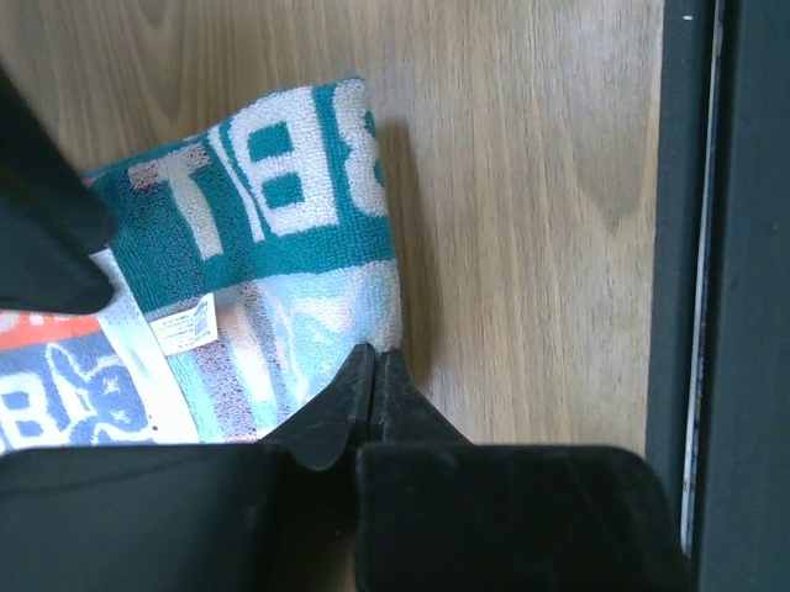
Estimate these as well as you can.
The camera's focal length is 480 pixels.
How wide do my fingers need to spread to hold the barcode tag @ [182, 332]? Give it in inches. ~0.6 inches
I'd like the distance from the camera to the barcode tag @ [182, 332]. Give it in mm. ~192 millimeters
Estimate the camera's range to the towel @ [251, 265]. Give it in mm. ~181 millimeters
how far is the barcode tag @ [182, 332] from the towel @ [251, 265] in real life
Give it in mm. ~42 millimeters
